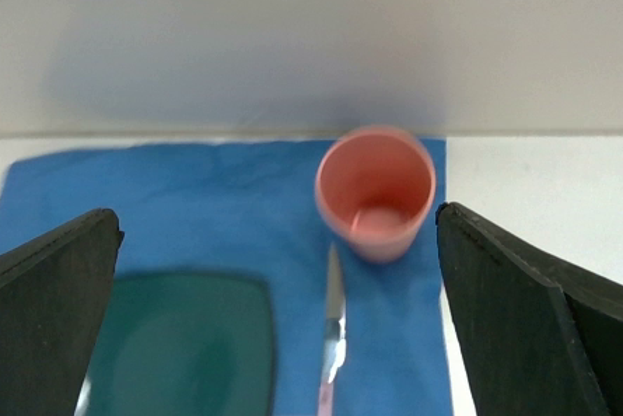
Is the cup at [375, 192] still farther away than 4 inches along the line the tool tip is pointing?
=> yes
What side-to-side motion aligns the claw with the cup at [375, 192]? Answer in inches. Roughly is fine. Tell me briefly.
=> Roughly 3 inches to the right.
